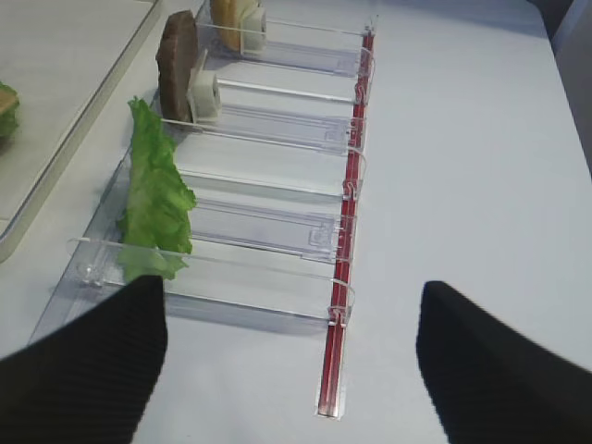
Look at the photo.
**From where the camera stands, is the red strip near (347, 231) or the lettuce near (156, 195) closer?**
the lettuce

**the spot at pixel (97, 117) vs the spot at pixel (127, 254), which is further away**
the spot at pixel (97, 117)

**What's the distance to the spot at pixel (173, 174) from the camera position?**
approx. 10.0 inches

**Tell me the distance between the camera and the spot at pixel (217, 201).**
approx. 13.9 inches

**Estimate depth: the spot at pixel (445, 279).**
approx. 12.7 inches

